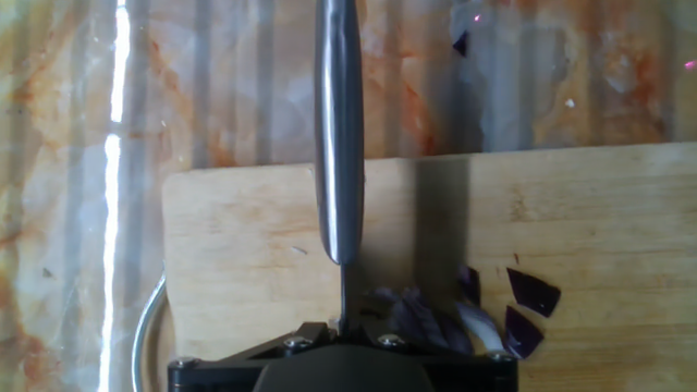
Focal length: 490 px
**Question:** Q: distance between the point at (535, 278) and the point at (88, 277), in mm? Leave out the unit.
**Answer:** 269

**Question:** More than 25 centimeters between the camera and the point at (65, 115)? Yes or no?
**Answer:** Yes.

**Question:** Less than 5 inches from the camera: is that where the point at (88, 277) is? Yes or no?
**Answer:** No.

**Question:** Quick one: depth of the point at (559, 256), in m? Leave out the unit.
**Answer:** 0.272

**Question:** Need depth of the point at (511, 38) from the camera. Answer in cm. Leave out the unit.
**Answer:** 29.6

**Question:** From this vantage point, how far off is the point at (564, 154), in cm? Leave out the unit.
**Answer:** 27.4

